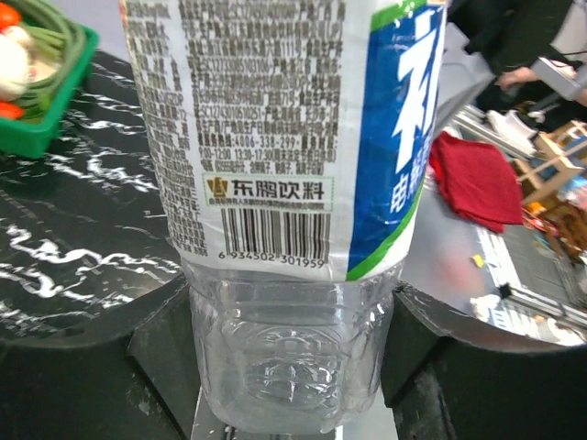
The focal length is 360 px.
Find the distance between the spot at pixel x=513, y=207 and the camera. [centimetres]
Approx. 88 centimetres.
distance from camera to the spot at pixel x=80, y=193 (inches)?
Approx. 17 inches.
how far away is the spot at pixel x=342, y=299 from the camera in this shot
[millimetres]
Approx. 86 millimetres.
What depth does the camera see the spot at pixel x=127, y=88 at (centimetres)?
Approx. 59 centimetres.
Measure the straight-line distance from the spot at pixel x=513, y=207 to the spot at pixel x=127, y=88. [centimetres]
Approx. 89 centimetres.
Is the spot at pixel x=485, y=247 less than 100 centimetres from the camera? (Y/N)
Y.
